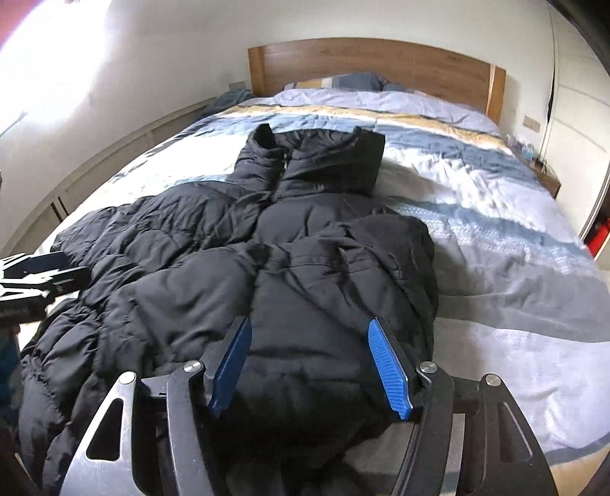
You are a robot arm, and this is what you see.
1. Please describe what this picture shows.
A black padded jacket lies on a bed with striped bedding, with a gripper with blue pads in the foreground and part of another gripper at the left edge.
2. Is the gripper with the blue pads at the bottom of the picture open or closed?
It is open.
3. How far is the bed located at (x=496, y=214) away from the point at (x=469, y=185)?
12.0 cm
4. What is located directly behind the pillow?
The wooden headboard is directly behind the pillow.
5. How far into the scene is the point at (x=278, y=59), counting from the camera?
124.8 cm
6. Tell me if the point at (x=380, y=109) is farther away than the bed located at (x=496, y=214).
Yes
